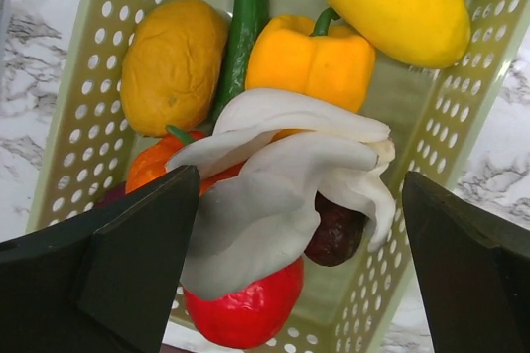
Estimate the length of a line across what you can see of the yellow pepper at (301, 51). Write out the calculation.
Actual size ~ 6.4 cm
Edges: (256, 41), (373, 67)
Size in the image = sqrt((373 - 256)**2 + (67 - 41)**2) = 120 px
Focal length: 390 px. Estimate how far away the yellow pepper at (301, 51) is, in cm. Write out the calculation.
Distance from the camera = focal length * actual size / size in the image = 390 * 6.4 / 120 = 20.8 cm
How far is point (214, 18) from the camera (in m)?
0.232
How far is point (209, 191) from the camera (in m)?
0.157
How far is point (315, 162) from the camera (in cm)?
17.4
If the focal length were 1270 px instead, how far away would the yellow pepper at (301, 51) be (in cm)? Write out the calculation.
Distance from the camera = focal length * actual size / size in the image = 1270 * 6.4 / 120 = 67.7 cm
